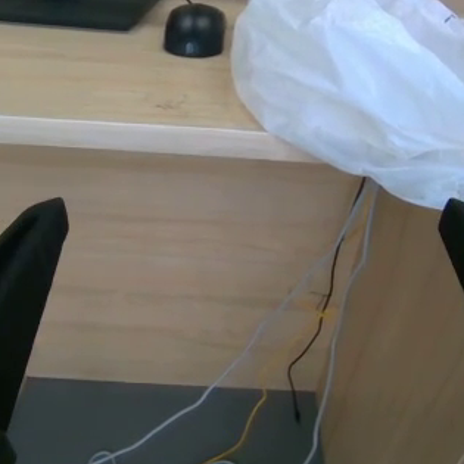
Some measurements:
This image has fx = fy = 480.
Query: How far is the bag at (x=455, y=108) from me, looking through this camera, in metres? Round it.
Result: 0.22 m
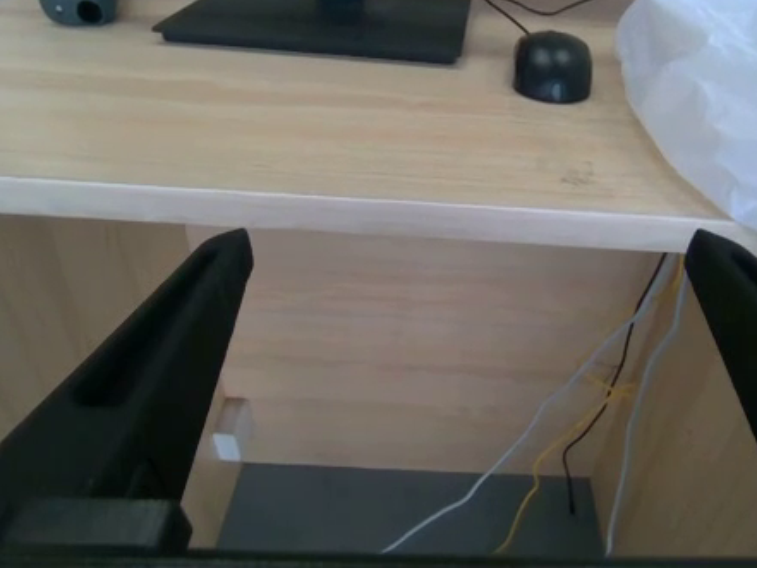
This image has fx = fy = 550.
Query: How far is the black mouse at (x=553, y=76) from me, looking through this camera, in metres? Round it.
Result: 0.36 m
